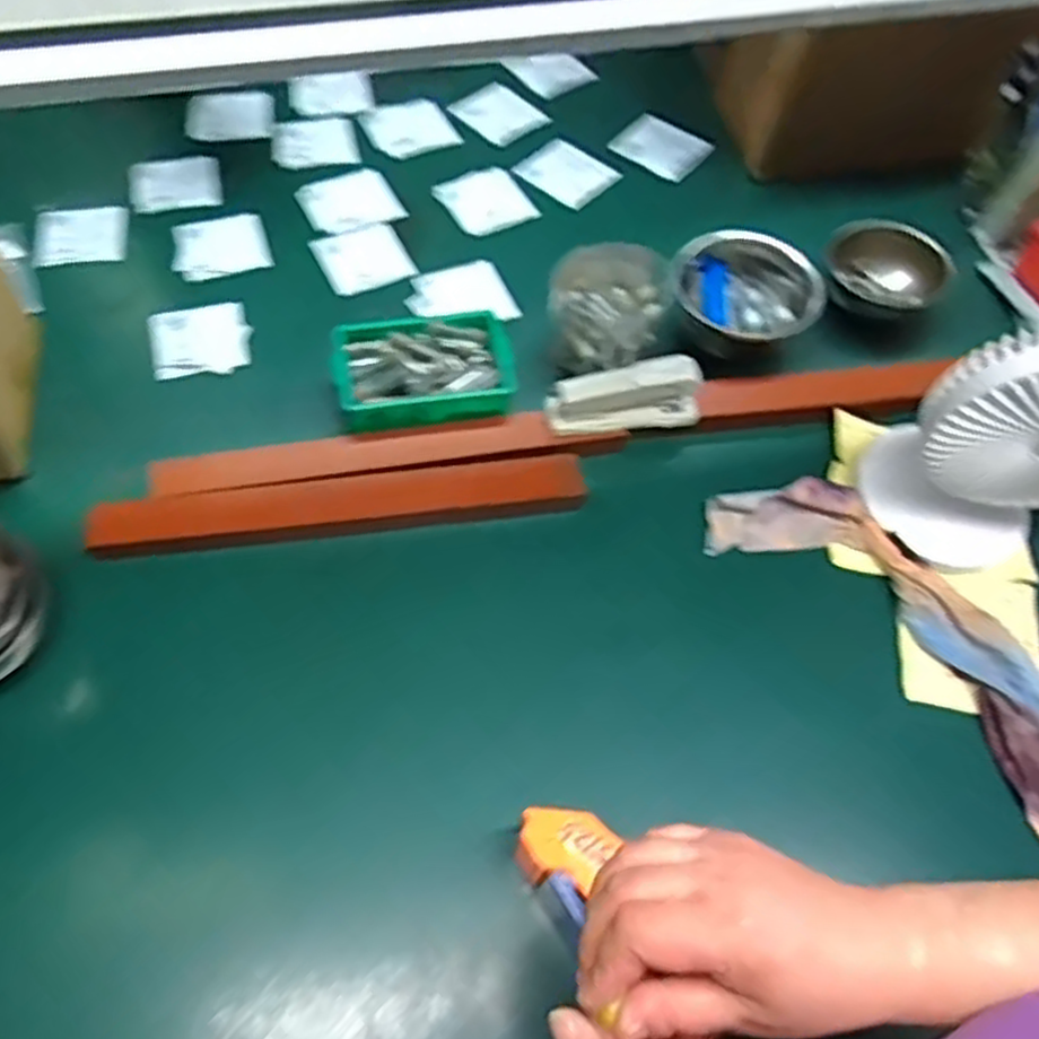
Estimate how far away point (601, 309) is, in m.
0.705
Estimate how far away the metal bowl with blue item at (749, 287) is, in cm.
75.0
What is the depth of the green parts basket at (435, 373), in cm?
73.3
